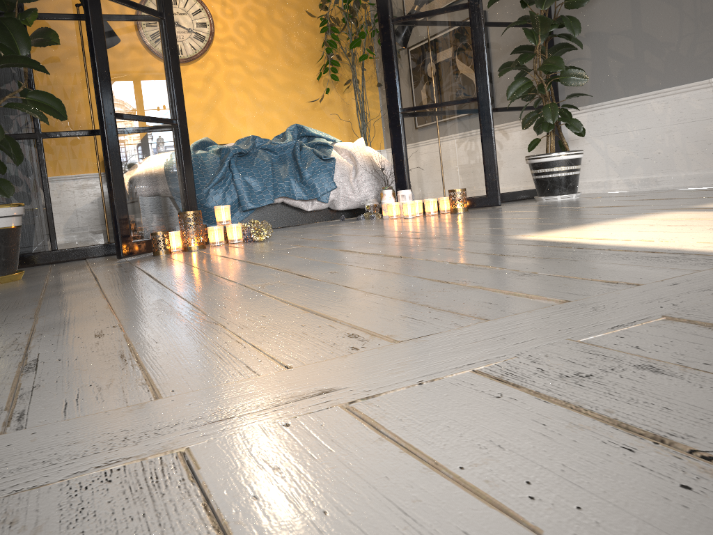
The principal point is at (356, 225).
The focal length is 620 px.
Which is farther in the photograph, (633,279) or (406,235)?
(406,235)

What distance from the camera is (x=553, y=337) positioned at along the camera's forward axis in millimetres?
782

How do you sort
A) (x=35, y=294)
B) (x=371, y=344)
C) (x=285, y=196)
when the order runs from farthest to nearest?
(x=285, y=196), (x=35, y=294), (x=371, y=344)

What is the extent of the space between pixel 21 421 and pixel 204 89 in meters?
5.65

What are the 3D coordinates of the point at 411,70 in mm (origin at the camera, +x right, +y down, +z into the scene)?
(338, -956, 3808)

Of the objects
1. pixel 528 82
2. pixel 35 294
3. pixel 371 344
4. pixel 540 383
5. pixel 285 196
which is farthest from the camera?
pixel 285 196

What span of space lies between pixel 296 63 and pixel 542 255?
5296 mm

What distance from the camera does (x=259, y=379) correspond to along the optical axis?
0.74 metres

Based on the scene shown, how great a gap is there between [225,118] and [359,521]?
5.97m

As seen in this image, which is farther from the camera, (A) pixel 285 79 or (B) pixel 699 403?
(A) pixel 285 79

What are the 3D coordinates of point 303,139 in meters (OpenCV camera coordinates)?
(-0.40, -0.65, 4.65)

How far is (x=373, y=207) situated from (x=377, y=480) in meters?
3.58

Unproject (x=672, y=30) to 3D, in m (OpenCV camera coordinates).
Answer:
(1.84, -1.13, 3.58)

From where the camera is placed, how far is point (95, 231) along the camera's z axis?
10.3 feet

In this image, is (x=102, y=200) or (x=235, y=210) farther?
(x=235, y=210)

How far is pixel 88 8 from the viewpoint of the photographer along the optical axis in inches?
106

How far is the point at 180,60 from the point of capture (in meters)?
5.86

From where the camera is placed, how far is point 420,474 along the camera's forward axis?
1.49 ft

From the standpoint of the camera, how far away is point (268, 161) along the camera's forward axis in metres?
4.03

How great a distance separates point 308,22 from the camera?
6.45 metres

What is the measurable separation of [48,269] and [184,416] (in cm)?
243

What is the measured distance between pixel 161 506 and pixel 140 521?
2cm

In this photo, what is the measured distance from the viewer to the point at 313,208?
408 centimetres
